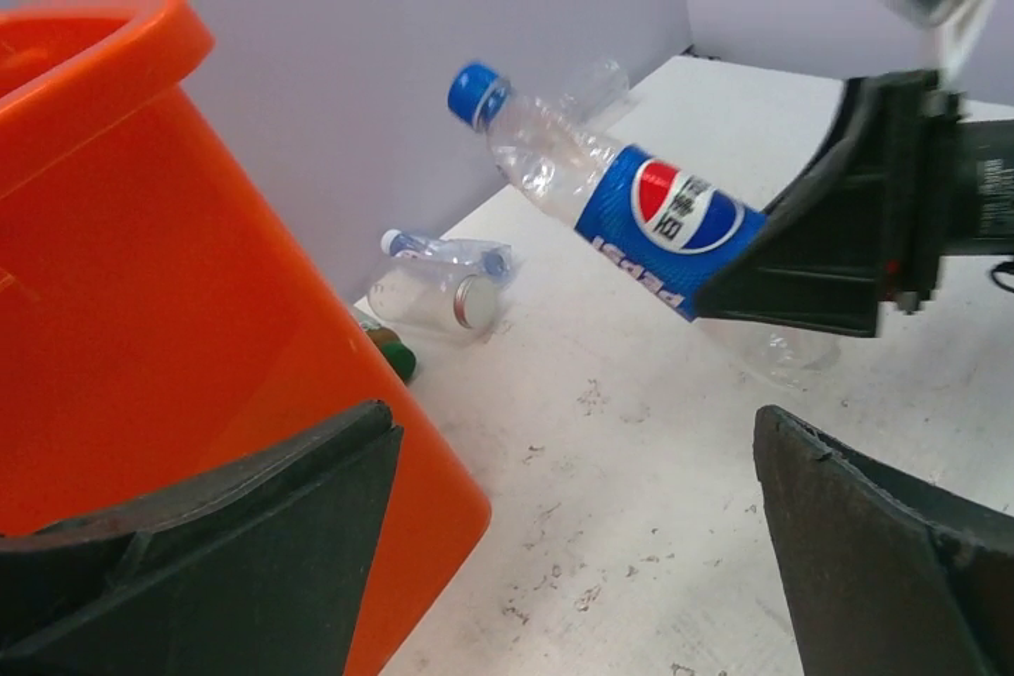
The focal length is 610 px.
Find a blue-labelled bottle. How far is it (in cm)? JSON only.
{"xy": [659, 221], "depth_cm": 28.0}
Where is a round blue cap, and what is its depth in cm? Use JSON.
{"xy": [478, 80], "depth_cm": 30.1}
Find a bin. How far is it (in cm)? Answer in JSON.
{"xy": [179, 327], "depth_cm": 25.0}
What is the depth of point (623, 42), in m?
0.84
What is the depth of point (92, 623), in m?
0.06
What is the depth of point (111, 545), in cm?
6.3
